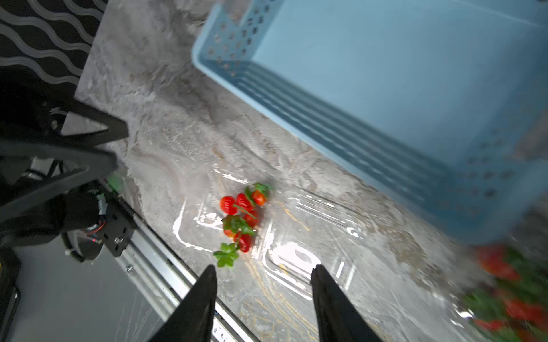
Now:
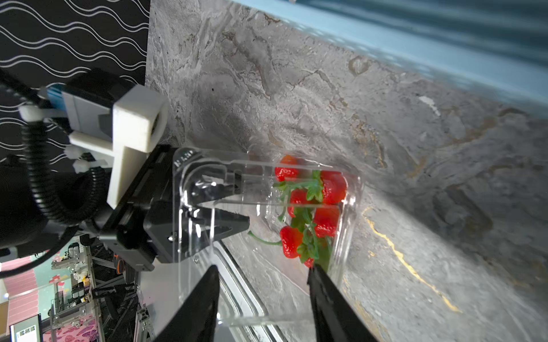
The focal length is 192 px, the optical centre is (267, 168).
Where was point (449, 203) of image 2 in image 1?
[303, 179]
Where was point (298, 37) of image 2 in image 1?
[235, 94]
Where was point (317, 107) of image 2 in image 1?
[245, 134]
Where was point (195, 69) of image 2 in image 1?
[148, 97]
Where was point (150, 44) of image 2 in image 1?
[90, 65]
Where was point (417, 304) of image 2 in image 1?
[295, 233]
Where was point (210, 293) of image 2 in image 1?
on the gripper
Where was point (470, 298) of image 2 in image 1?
[313, 221]
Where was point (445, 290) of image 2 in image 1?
[304, 221]
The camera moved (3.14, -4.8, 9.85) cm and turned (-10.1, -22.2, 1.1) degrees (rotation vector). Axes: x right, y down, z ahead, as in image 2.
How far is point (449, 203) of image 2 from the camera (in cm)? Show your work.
In image 1: (303, 179)
Lens distortion: small
With the camera's turn undone = (303, 179) rotated by (10.1, 22.2, -1.1) degrees = (391, 142)
Parallax in y = 142 - 203 = -61 px
Pixels from centre = 142 - 168 = -26 px
Depth = (focal length × move down - pixels from centre × move ahead) / parallax = (192 × (-4.8) - (-26) × 9.85) / (-61) = (-921.6 - (-256.1)) / (-61) = -665.5 / (-61) = 10.9 cm
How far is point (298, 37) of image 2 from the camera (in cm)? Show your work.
In image 1: (235, 94)
Lens distortion: small, but non-square pixels can throw off triangulation
Depth by eye ≈ 16.8 cm
